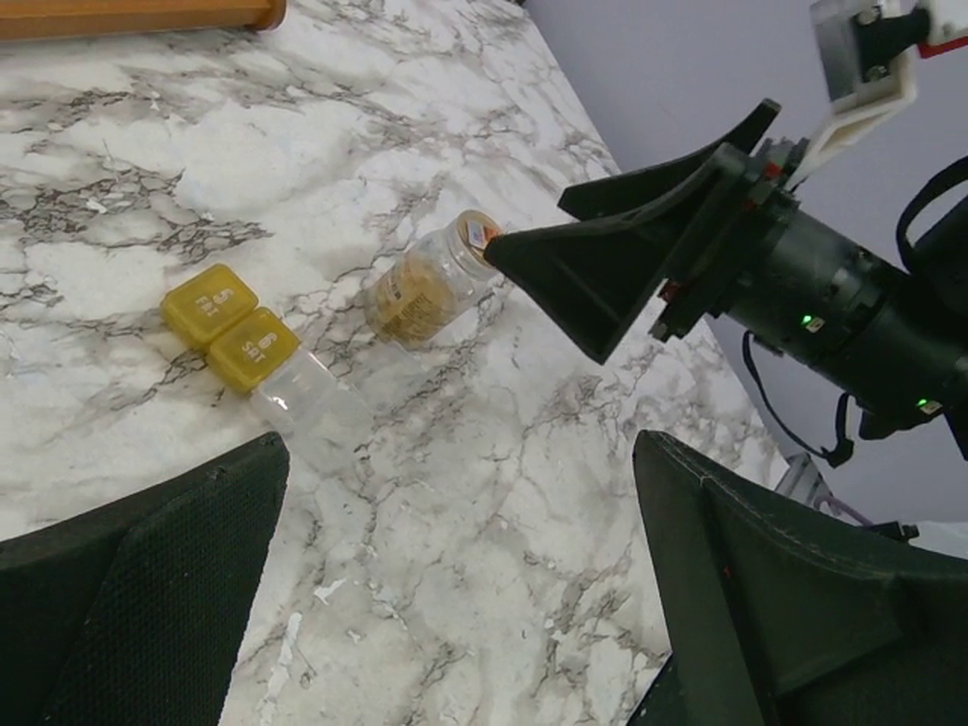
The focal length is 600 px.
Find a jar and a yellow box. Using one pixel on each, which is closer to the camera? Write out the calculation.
Jar: at (434, 283), depth ~ 33.4 cm
Yellow box: at (203, 309), depth ~ 28.1 cm
Compare the depths: 28.1 < 33.4
Closer to the camera: yellow box
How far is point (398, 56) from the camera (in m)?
0.540
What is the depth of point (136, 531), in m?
0.085
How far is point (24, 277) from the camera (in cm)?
25.8
